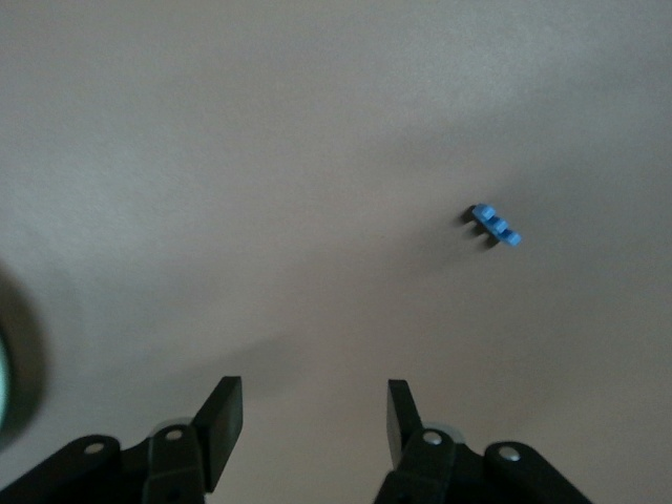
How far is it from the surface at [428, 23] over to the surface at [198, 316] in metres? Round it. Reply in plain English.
It comes to 0.26 metres.
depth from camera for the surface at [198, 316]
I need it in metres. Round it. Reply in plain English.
Its depth is about 0.30 metres.
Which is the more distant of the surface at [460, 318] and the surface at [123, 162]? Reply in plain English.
The surface at [460, 318] is the more distant one.
